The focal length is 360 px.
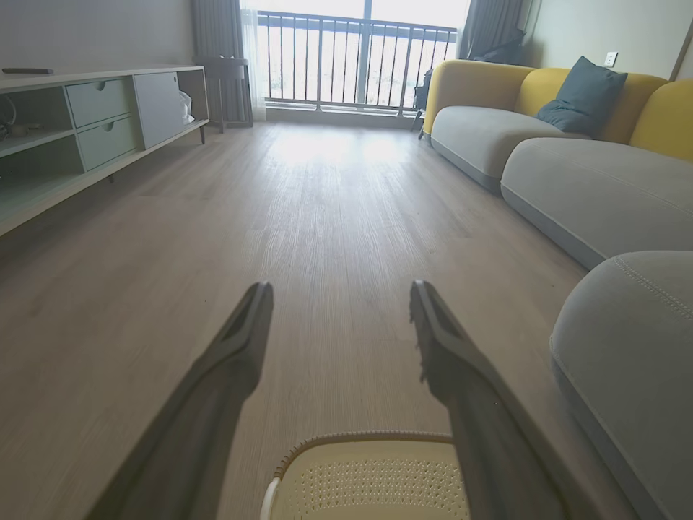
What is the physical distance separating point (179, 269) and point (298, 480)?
0.804m

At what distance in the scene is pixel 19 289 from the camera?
952 millimetres

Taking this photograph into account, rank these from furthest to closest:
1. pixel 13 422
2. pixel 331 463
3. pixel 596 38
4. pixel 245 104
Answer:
pixel 245 104
pixel 596 38
pixel 13 422
pixel 331 463

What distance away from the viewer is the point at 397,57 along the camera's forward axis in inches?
135.64

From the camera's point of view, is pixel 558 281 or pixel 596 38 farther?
pixel 596 38

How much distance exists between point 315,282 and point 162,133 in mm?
1273

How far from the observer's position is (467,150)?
2089 millimetres

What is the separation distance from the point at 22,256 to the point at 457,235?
4.918 feet

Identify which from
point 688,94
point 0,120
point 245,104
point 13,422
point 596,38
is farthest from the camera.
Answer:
point 245,104

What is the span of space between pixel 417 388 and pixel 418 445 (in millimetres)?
266

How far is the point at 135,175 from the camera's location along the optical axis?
70.83 inches

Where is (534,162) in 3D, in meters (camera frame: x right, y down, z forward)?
(0.794, -0.411, 1.470)

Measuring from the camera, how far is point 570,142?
4.789 ft

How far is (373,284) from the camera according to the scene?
3.517ft

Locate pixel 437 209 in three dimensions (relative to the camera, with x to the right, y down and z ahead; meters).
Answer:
(0.425, -0.239, 1.652)

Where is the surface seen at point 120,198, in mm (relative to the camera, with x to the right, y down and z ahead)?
(-985, -270, 1537)

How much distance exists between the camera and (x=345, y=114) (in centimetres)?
344.2

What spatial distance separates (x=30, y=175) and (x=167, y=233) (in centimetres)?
48.6

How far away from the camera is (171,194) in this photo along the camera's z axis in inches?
63.24

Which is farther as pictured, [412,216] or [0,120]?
[412,216]

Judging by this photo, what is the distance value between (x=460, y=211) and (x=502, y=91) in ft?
4.961

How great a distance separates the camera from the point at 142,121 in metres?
1.529

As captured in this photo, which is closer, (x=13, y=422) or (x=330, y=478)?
(x=330, y=478)
